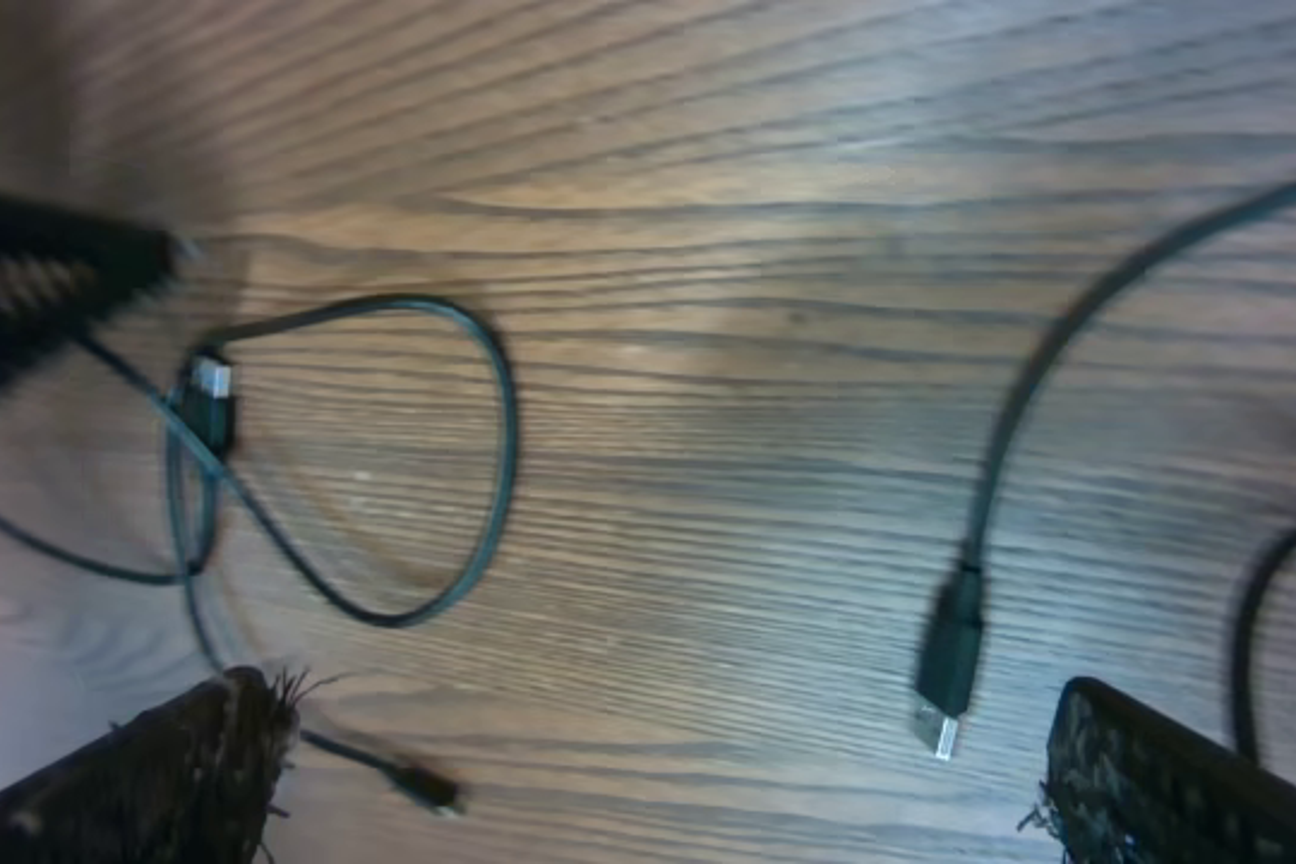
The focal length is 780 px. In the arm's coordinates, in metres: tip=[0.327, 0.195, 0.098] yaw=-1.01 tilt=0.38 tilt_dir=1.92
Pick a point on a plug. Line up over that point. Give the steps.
Plug: at (954, 634)
Where the gripper would land: (838, 434)
Gap right in the picture ≈ 0.033 m
Gap up in the picture ≈ -0.044 m
Picture right, in the arm's axes = (cos(yaw), sin(yaw)) = (cos(-1.01), sin(-1.01)) = (0.532, -0.847)
Picture up, in the arm's axes = (-sin(yaw), cos(yaw)) = (0.847, 0.532)
Move = gap right × picture right + gap up × picture up = 0.033 × (0.532, -0.847) + (-0.044) × (0.847, 0.532) = (-0.020, -0.051) m
Goal = tip + move = (0.327, 0.195) + (-0.020, -0.051) = (0.307, 0.144) m
Length of the move = √((-0.020)² + (-0.051)²) = 0.055 m
Lined up before moving (within 0.02 m)? 0.055 ≥ 0.02, so no
